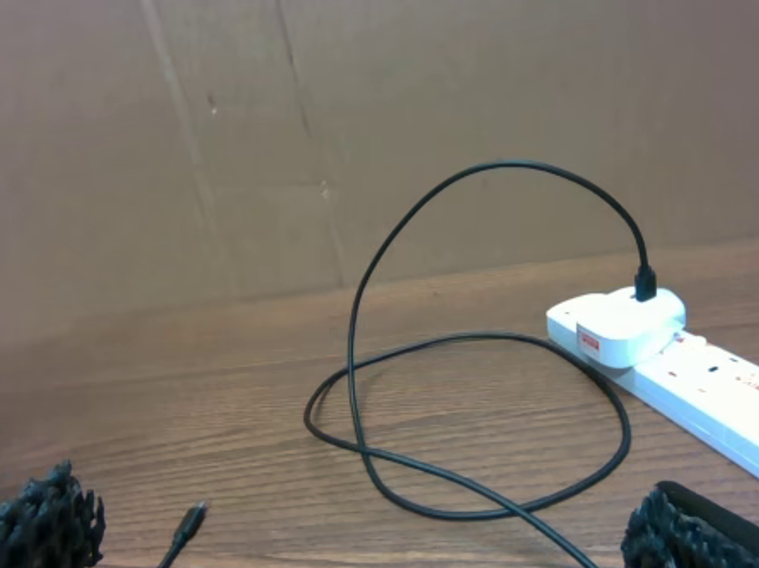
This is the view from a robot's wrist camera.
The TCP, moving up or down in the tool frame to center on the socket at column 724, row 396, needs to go 12 centimeters down.
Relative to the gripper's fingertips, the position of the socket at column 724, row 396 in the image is higher.
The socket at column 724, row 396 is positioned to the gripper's right.
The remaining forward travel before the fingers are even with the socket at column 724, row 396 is 21 centimeters.
